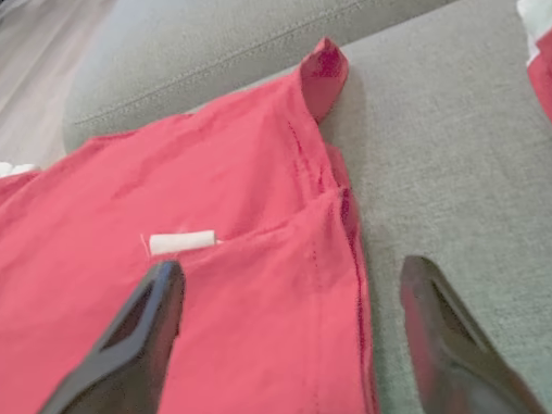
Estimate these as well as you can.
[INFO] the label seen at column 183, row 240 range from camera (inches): 8
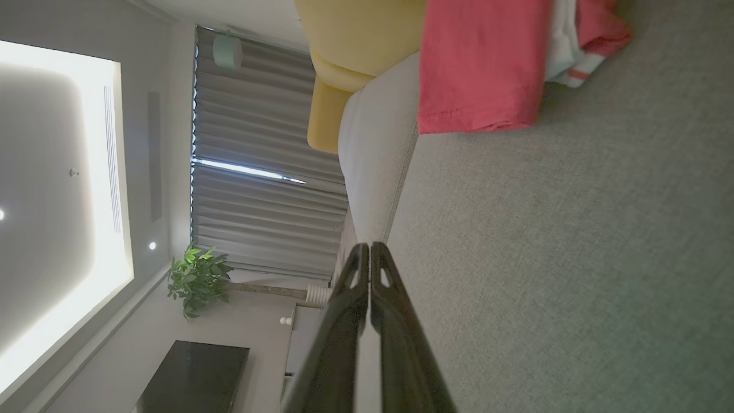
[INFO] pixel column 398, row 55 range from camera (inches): 32
